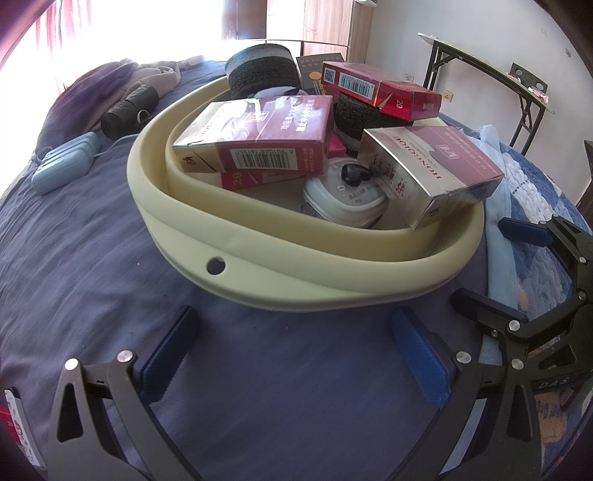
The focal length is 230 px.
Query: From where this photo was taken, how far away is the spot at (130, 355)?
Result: ~60mm
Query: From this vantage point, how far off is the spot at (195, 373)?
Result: ~92mm
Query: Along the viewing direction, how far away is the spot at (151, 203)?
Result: ~77mm
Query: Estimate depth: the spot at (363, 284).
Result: ~67mm
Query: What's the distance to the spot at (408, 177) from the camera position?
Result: ~83mm
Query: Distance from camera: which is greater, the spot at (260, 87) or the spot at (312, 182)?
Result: The spot at (260, 87)
